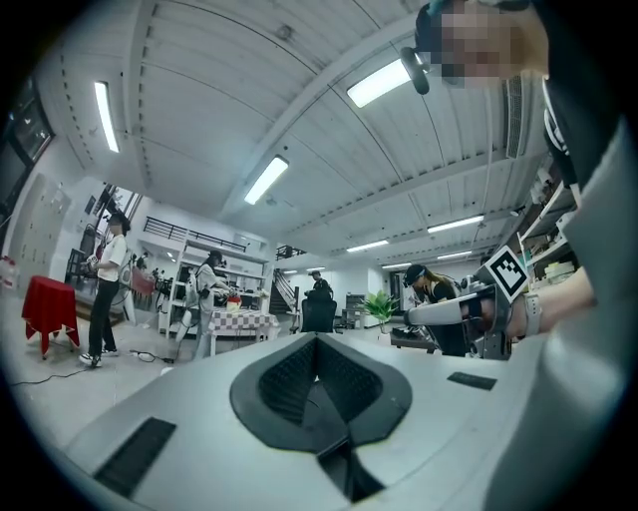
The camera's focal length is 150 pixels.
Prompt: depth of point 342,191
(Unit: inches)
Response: 102.2

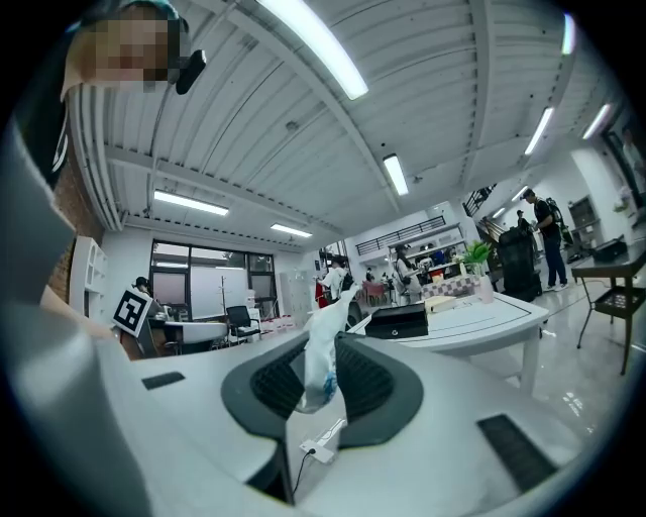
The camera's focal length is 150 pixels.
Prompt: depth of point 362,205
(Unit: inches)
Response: 142.0

